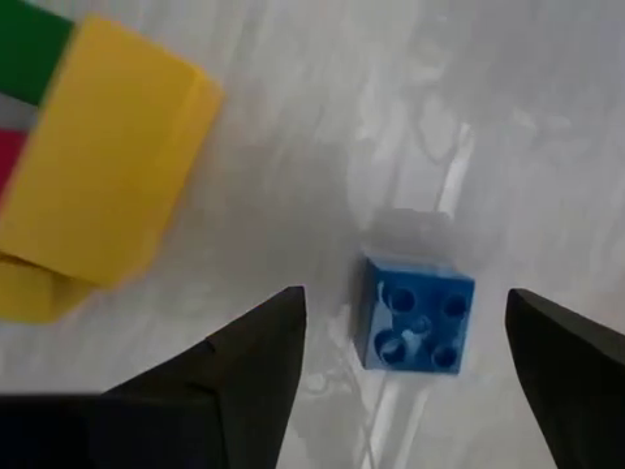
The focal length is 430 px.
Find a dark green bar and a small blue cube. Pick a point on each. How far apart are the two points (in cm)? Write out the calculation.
Dark green bar: at (11, 37), depth ≈ 10.8 cm
Small blue cube: at (416, 301), depth ≈ 13.0 cm
Offset across the image ≈ 12.8 cm
Depth offset = 13.0 - 10.8 = 2.2 cm
Distance = sqrt(offset across the image^2 + depth offset^2) = sqrt(12.8^2 + 2.2^2) = 13.0 cm
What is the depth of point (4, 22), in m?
0.11
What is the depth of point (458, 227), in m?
0.15
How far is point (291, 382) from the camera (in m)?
0.09
